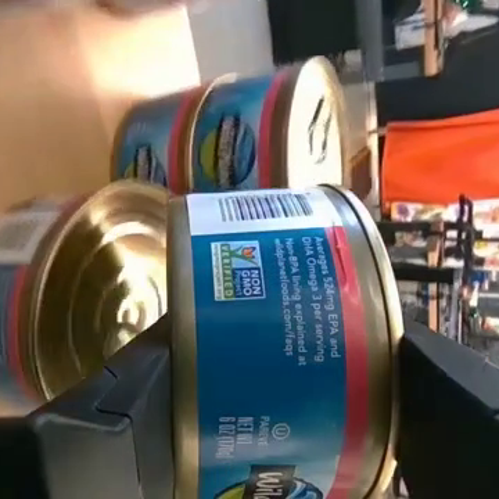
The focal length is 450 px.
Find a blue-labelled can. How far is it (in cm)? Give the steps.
Position in the image: (286, 313)
Endpoints: (173, 348), (398, 339)
Size in the image = √((398 - 173)² + (348 - 339)²) = 225 px
Real size ≈ 4.3 cm
Distance = focal length × real size / size in the image = 450 × 4.3 / 225 = 8.6 cm
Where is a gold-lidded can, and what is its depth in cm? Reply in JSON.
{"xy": [61, 291], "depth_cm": 12.2}
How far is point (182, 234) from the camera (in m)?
0.091
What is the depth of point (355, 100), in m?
4.024
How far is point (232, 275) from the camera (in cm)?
8.5
